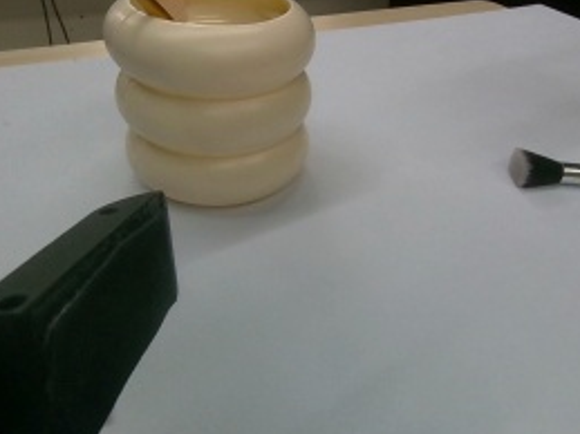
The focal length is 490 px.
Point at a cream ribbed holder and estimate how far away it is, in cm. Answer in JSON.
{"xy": [213, 86], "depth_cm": 21.8}
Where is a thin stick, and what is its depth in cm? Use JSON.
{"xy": [151, 5], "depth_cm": 21.3}
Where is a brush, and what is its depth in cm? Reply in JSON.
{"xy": [536, 171], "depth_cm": 30.6}
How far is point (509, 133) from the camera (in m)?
0.368
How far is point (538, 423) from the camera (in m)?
0.182
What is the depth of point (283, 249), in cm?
24.4
